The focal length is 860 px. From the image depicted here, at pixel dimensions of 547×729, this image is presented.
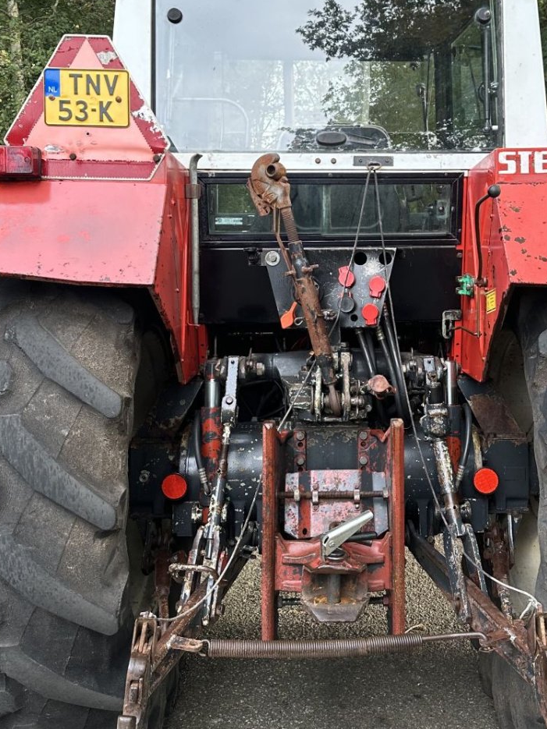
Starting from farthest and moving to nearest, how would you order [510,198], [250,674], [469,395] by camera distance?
[250,674], [469,395], [510,198]

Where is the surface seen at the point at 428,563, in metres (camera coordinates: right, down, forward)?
(0.46, 0.58, 2.54)

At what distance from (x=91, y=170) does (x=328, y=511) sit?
1.10 metres

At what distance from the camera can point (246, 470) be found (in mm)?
2497

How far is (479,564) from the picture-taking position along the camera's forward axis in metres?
2.42

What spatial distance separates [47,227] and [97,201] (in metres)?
0.14

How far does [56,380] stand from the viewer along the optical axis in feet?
6.75

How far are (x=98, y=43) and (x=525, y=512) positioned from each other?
5.80 ft

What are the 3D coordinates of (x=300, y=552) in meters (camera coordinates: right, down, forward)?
(0.07, 0.47, 2.25)

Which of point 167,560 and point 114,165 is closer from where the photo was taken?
point 114,165

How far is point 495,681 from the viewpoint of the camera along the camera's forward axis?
259cm

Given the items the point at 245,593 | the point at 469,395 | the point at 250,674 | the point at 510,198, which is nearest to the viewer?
the point at 510,198

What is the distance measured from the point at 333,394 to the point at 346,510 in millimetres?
350

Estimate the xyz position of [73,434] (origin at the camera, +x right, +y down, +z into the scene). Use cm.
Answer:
(-46, 16, 206)

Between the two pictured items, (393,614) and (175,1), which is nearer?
(393,614)

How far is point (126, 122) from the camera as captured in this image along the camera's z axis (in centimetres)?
223

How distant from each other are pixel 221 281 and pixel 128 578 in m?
1.04

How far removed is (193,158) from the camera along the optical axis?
259cm

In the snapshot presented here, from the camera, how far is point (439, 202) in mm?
2748

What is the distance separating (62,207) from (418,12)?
1.54 meters

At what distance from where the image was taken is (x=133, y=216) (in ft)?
7.00

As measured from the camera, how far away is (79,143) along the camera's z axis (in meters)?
2.24
